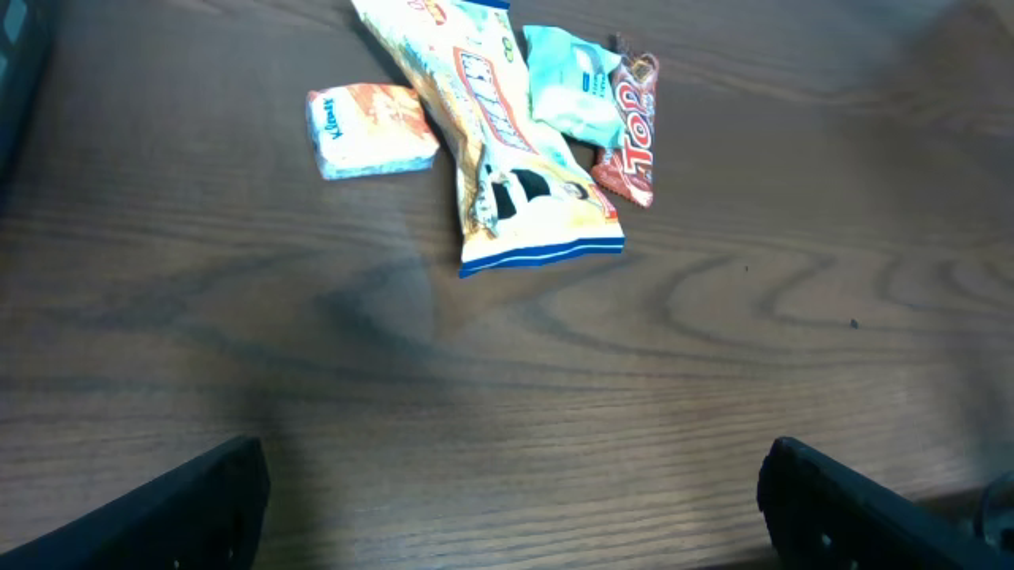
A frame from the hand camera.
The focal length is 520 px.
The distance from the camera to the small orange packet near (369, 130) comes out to 29.4 cm.
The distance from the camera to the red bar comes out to 38.5 cm.
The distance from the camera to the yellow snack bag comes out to 30.4 cm.
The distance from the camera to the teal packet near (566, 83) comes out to 34.5 cm.
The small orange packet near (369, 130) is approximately 6.8 cm in width.
